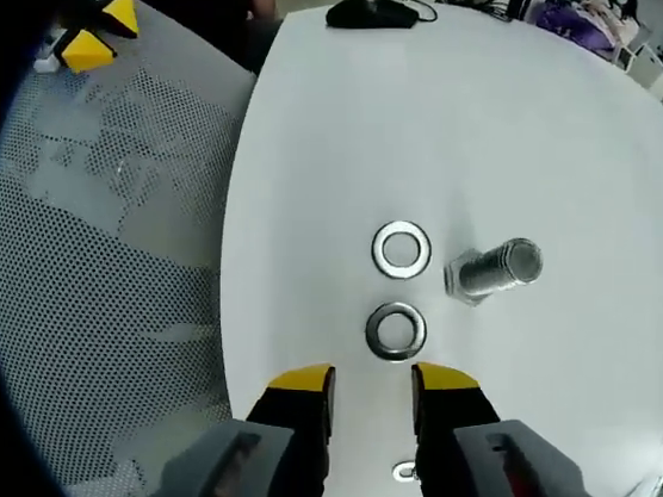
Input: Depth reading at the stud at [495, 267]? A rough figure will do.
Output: 0.09 m
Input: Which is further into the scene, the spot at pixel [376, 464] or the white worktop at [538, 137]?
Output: The white worktop at [538, 137]
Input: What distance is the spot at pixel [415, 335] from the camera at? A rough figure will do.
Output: 0.14 m
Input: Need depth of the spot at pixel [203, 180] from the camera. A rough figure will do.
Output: 0.20 m
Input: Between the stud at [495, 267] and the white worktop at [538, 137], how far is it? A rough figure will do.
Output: 0.17 m
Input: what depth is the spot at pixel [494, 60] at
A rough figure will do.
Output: 0.18 m
